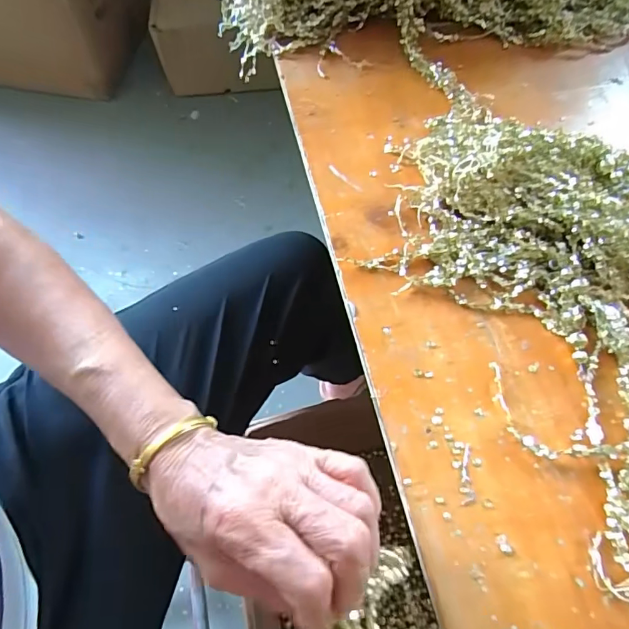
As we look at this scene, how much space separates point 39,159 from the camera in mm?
1274

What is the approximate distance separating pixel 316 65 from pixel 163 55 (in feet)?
3.108

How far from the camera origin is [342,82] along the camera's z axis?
18.30 inches

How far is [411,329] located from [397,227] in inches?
3.49

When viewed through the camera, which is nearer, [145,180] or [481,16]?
[481,16]

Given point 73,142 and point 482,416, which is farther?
point 73,142

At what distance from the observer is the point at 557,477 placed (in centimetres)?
30.2

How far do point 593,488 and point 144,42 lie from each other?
1379mm

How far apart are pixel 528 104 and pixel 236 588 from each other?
1.494ft

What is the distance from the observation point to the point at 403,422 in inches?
12.50

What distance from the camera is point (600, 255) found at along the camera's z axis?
0.347 meters

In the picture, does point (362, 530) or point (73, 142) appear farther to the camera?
point (73, 142)

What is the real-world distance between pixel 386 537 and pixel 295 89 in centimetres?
68.7

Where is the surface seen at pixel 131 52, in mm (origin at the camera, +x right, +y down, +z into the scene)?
(-485, -692, 1261)

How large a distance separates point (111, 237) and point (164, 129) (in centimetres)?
30.5

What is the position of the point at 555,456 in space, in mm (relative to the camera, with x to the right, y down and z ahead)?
(142, 83, 298)

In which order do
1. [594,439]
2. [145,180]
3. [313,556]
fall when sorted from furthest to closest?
[145,180], [594,439], [313,556]

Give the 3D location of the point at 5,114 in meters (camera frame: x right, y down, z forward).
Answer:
(-0.839, -0.543, 1.286)

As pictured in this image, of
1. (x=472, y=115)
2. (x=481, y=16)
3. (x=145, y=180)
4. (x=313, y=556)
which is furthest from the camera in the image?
(x=145, y=180)

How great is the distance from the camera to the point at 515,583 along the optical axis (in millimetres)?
277

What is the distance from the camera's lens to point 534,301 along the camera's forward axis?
13.79 inches

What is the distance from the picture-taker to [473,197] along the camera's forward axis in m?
0.367

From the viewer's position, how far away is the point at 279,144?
116.1 cm
